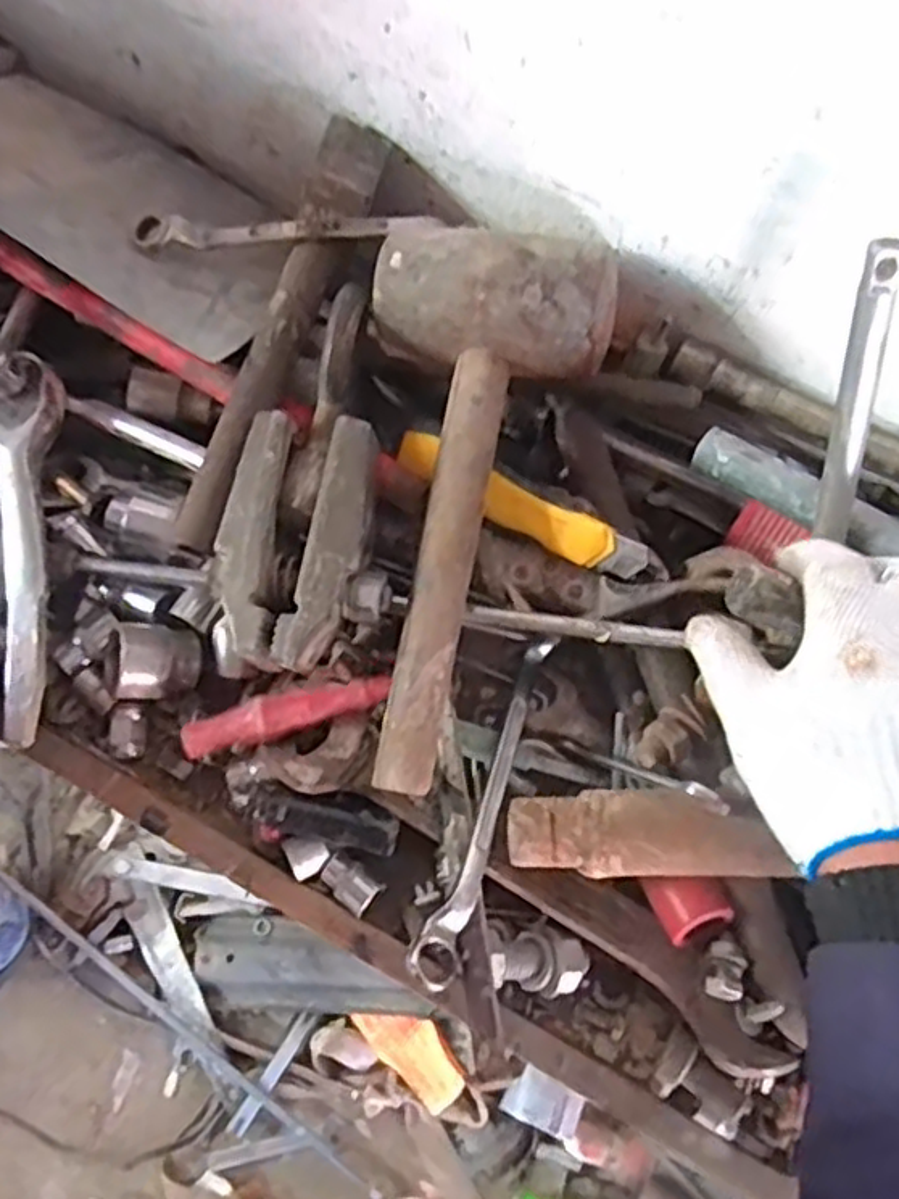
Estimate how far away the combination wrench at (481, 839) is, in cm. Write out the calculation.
Edge pixels: (542, 640), (423, 986)
Actual span across the line of sight ≈ 18.6 cm
Span in the image = sqrt((542 - 423)^2 + (986 - 640)^2) = 366 px
Focal length ≈ 910 px
Depth = focal length * actual span / span in the image = 910 * 18.6 / 366 = 46.2 cm
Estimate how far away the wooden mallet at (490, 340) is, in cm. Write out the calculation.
Edge pixels: (426, 222), (426, 793)
Actual span across the line of sight ≈ 28.3 cm
Span in the image = 793 - 222 = 571 px
Depth = focal length * actual span / span in the image = 910 * 28.3 / 571 = 45.1 cm
